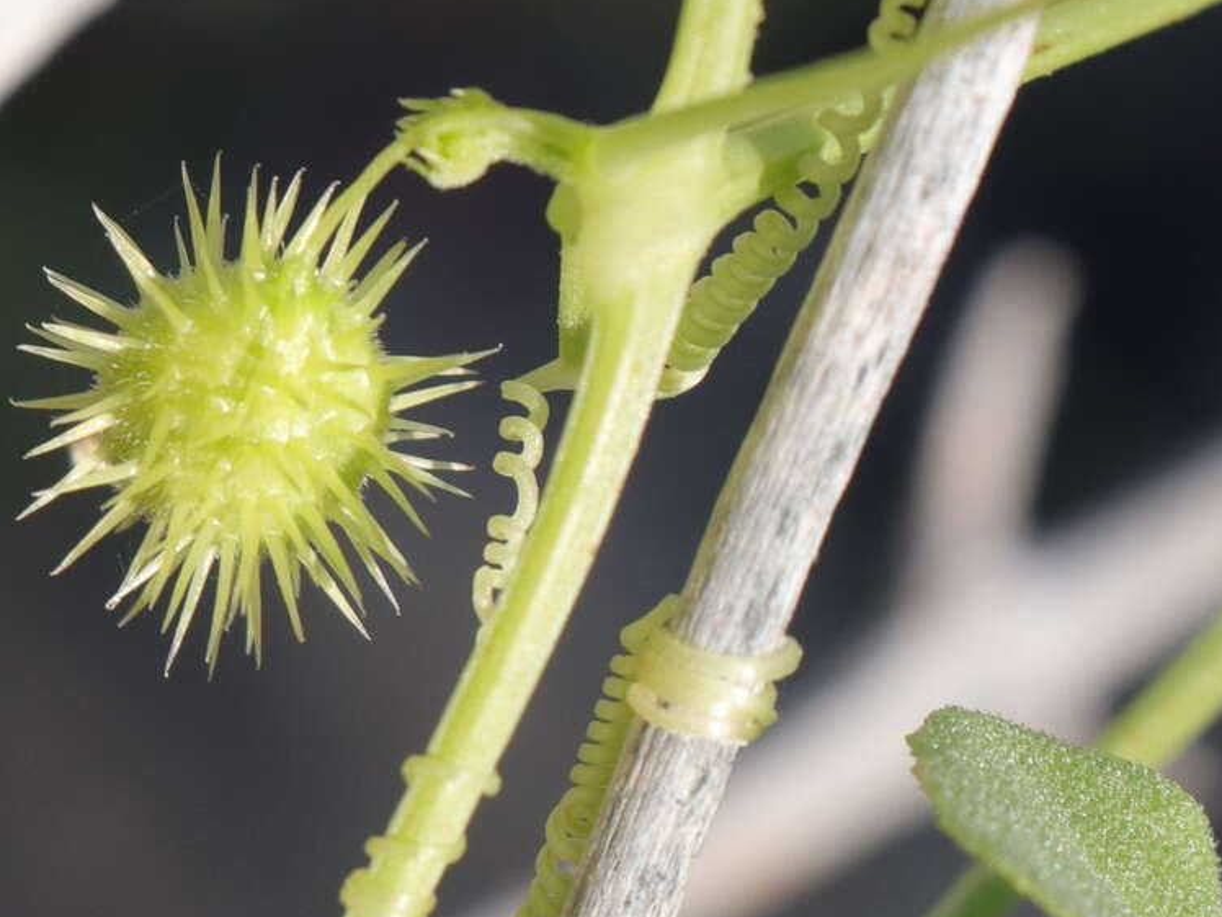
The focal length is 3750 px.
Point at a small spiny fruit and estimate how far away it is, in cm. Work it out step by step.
Pixel: (245, 411)
Edges: (209, 657), (289, 178)
Size in the image = sqrt((289 - 209)^2 + (657 - 178)^2) = 486 px
True size: about 1.9 cm
Depth = focal length * true size / size in the image = 3750 * 1.9 / 486 = 14.7 cm
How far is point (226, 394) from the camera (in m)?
0.147
